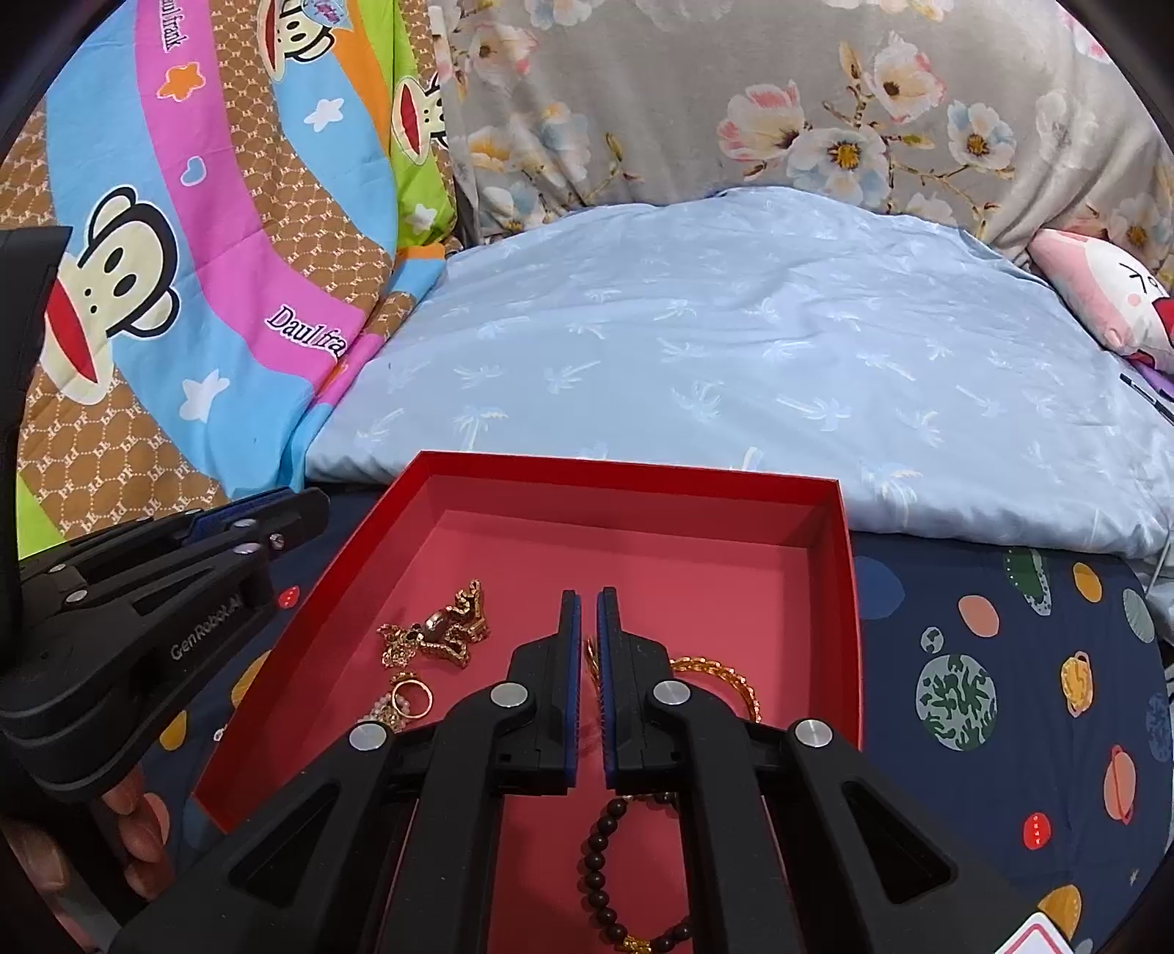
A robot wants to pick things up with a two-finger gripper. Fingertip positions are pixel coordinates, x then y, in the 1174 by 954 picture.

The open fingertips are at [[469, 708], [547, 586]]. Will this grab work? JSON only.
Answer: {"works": false, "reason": "misses"}

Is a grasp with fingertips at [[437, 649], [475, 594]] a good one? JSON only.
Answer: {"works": false, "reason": "too_narrow"}

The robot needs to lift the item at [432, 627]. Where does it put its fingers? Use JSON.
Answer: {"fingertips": [[416, 679], [494, 568]]}

